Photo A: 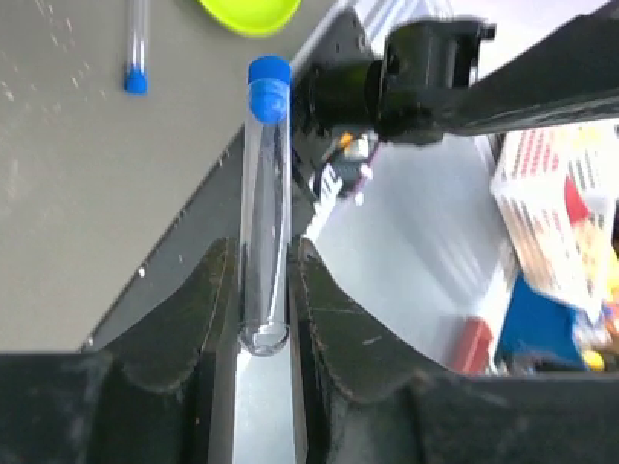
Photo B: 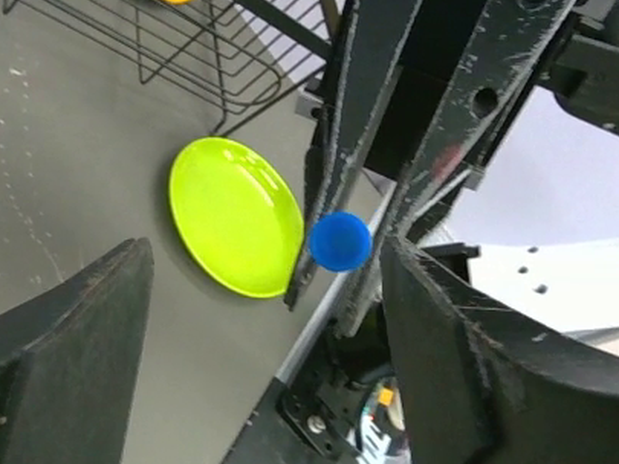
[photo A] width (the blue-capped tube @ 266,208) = 1.2 centimeters.
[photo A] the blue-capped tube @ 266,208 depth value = 14.6 centimeters.
